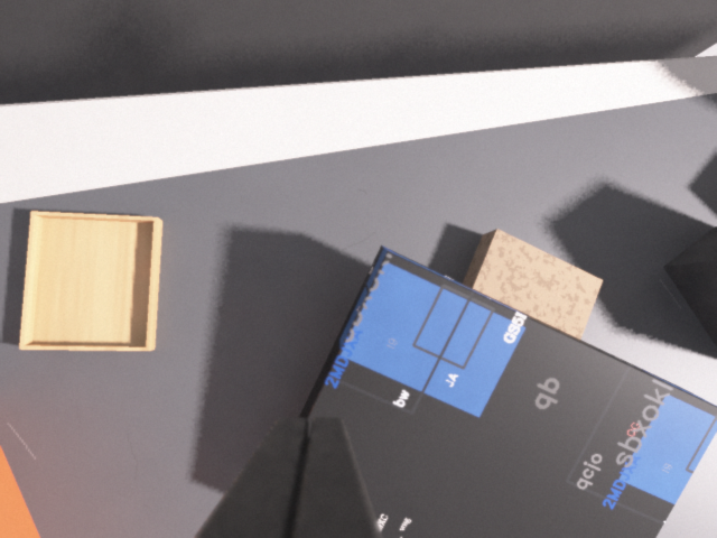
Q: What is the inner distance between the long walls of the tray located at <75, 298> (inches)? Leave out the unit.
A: 2.1
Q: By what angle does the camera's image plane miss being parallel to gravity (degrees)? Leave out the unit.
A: 80
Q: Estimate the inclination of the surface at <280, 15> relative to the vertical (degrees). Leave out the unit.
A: 0
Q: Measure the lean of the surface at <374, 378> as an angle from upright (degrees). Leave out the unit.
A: 76
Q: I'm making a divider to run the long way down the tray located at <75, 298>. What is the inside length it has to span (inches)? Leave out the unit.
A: 2.4
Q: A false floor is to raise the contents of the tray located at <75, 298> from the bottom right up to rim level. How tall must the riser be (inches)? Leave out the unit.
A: 0.3
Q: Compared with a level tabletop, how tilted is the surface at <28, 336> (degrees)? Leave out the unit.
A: 84
